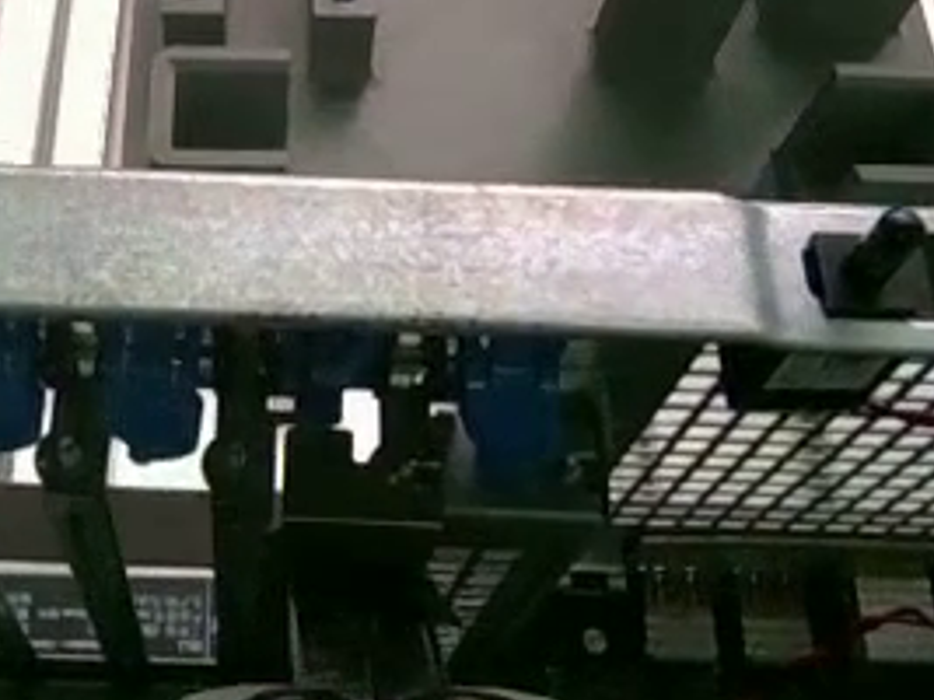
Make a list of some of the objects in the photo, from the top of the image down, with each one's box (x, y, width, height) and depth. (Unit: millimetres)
1. blue plastic clip: [101, 326, 102, 136]; 159 mm
2. blue plastic clip: [290, 329, 95, 98]; 168 mm
3. blue plastic clip: [458, 336, 105, 158]; 161 mm
4. metal mesh panel: [430, 546, 88, 108]; 192 mm

